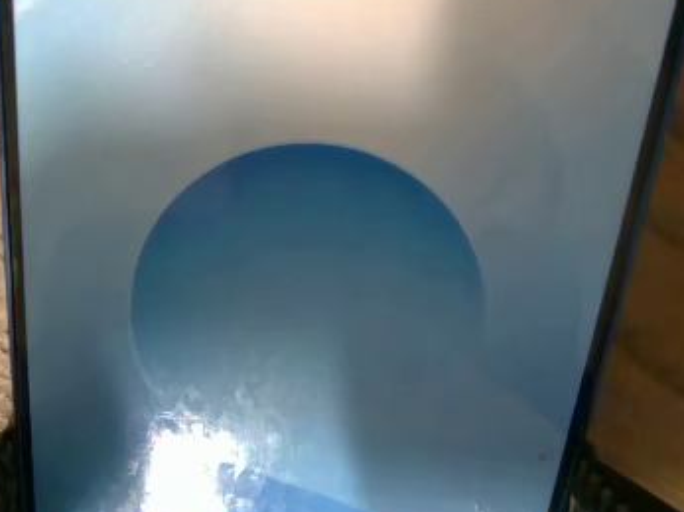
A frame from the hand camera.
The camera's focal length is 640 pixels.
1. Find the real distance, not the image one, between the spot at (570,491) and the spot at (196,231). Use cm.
6.2
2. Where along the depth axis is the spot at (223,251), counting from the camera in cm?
7.6
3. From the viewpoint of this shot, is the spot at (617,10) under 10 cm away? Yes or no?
Yes
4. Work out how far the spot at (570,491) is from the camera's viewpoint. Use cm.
9.0
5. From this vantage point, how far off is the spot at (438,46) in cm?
7.1
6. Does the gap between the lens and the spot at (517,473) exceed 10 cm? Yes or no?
No
